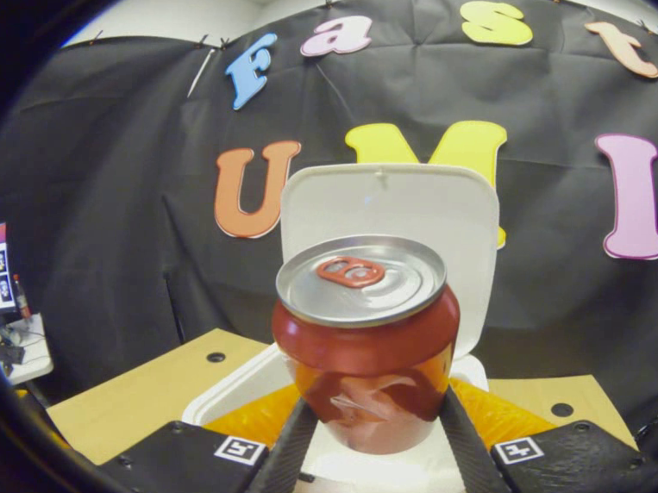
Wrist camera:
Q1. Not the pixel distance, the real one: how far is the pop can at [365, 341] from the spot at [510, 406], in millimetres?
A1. approx. 83 mm

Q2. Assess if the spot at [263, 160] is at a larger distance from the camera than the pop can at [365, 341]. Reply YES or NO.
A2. YES

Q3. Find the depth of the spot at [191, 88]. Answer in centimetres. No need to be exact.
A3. approx. 88 cm

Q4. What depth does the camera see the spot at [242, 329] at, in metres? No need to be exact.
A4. approx. 0.82 m

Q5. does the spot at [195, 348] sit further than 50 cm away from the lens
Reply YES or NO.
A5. YES

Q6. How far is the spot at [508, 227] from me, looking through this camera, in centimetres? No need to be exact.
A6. approx. 44 cm

